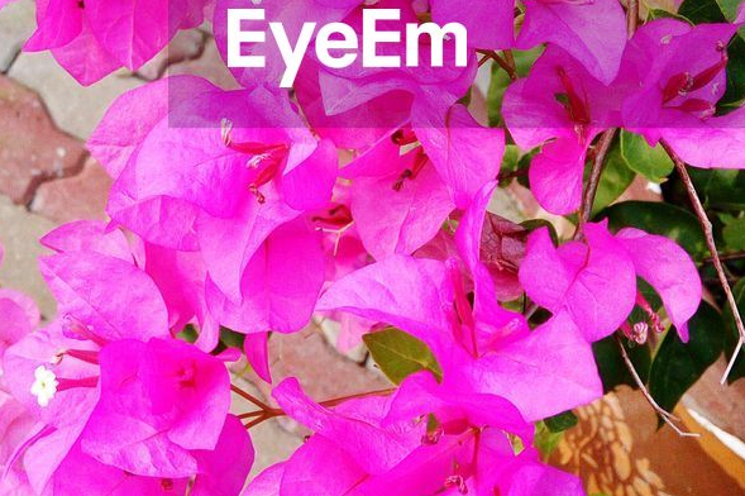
How wide should I open the fingers to get around the thin branch @ (715, 261) in inches?
0.1 inches
Tell me the actual length of the pink bougainvillea flower @ (610, 276).
1. 2.5 inches 2. 4.2 inches
1. 2.5 inches
Measure the straight-line distance from the green leaf @ (686, 357) to the pink bougainvillea flower @ (610, 276).
1. 10.1 inches 2. 6.0 inches
2. 6.0 inches
Given the green leaf @ (686, 357) and the pink bougainvillea flower @ (610, 276), return the one farther from the camera.
1. the pink bougainvillea flower 2. the green leaf
2. the green leaf
